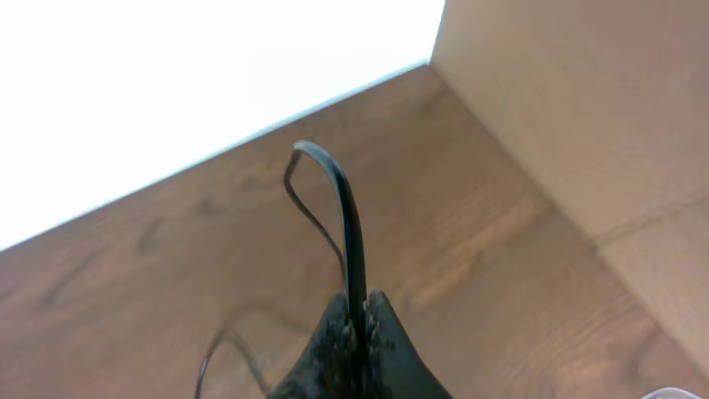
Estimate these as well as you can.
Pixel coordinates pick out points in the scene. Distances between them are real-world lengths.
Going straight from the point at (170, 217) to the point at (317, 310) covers 25.3 cm.
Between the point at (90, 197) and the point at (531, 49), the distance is 62.6 cm.
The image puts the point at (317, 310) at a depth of 46.9 cm.
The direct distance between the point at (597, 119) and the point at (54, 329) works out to 71.7 cm.
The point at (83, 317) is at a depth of 45.8 cm.
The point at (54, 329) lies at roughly 45.1 cm from the camera.
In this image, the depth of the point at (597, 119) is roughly 42.1 cm.
